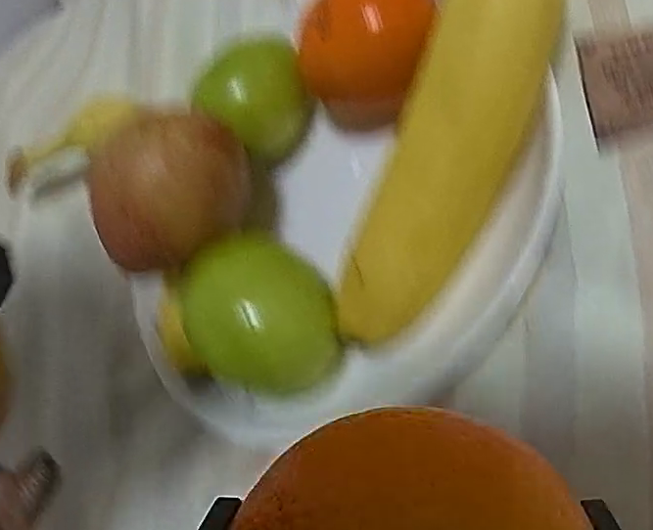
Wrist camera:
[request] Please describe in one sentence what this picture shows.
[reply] The picture shows a slightly blurred view from above of a white dish holding assorted fruit on a pale striped surface, with a large orange, rounded object between two dark gripper tips in the foreground.
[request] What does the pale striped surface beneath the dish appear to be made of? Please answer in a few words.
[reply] Apparently fabric, like a tablecloth
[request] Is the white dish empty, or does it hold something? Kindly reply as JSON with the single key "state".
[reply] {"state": "holds something"}
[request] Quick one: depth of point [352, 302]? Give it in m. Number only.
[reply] 0.200
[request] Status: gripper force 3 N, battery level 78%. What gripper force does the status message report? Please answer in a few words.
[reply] 3 N
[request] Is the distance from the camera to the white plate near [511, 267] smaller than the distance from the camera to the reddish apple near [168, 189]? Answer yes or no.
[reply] yes
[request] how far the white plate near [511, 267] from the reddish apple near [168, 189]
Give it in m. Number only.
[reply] 0.116
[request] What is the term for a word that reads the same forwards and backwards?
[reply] Such a word is called a palindrome.
